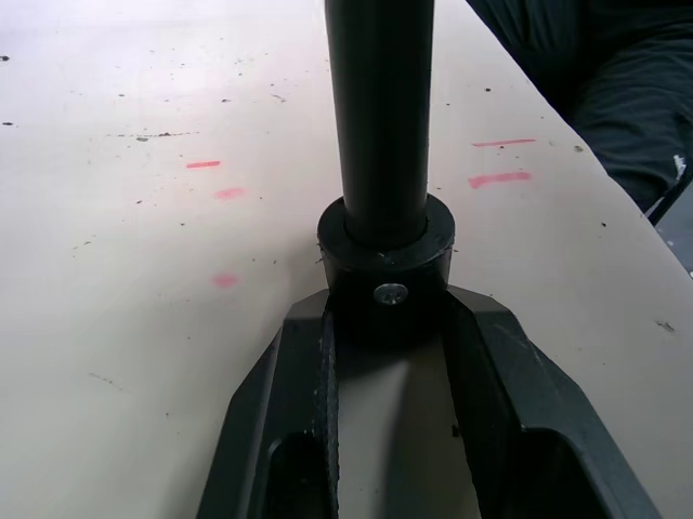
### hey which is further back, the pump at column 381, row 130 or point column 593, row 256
Point column 593, row 256

